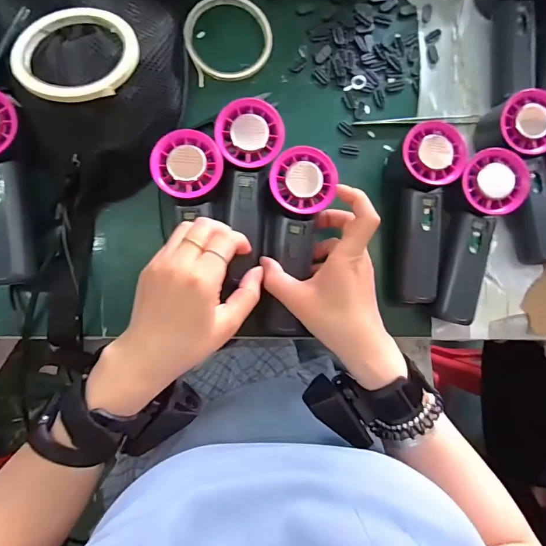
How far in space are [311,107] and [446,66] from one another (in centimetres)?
15.3

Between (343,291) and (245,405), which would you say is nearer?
(343,291)

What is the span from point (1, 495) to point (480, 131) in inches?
20.41

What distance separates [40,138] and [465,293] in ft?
1.286

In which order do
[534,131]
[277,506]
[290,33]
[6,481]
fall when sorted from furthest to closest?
[290,33] → [534,131] → [6,481] → [277,506]

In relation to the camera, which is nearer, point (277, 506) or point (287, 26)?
point (277, 506)

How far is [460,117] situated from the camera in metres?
0.389

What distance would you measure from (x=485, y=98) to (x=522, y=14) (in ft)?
0.262

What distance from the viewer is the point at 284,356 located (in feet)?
1.388

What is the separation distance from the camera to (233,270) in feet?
1.087

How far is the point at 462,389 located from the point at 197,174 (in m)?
0.861

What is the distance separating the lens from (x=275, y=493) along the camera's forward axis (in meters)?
0.226

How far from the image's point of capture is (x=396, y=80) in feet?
1.274

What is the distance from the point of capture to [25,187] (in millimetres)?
325

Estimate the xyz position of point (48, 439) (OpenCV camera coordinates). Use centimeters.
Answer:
(-15.3, 11.2, 26.9)

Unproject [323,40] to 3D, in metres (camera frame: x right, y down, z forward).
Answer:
(0.053, -0.239, 0.383)

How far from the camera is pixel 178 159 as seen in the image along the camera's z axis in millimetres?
311

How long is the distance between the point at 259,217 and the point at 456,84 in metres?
0.257

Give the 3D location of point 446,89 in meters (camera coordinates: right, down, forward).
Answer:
(0.181, -0.192, 0.392)

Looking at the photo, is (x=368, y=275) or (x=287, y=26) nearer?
(x=368, y=275)

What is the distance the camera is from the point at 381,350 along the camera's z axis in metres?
0.307

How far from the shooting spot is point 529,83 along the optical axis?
0.364 m

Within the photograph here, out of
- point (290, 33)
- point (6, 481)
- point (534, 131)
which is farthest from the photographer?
point (290, 33)
